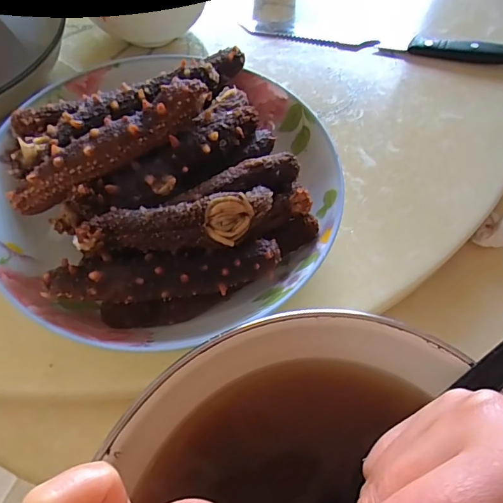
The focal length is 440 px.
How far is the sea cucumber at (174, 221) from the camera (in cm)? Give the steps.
Edge pixels: (74, 240), (270, 209)
True size: about 9.3 cm
Size in pixels = sqrt((270 - 74)^2 + (240 - 209)^2) = 198 px
Depth = focal length * true size / size in pixels = 440 * 9.3 / 198 = 20.7 cm
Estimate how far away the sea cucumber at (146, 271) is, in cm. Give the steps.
Edge pixels: (46, 289), (278, 262)
True size: about 11.0 cm
Size in pixels = sqrt((278 - 46)^2 + (289 - 262)^2) = 234 px
Depth = focal length * true size / size in pixels = 440 * 11.0 / 234 = 20.7 cm
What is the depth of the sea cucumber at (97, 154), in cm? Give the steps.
Edge pixels: (12, 207), (208, 88)
True size: about 11.1 cm
Size in pixels = sqrt((208 - 12)^2 + (207 - 88)^2) = 229 px
Depth = focal length * true size / size in pixels = 440 * 11.1 / 229 = 21.3 cm
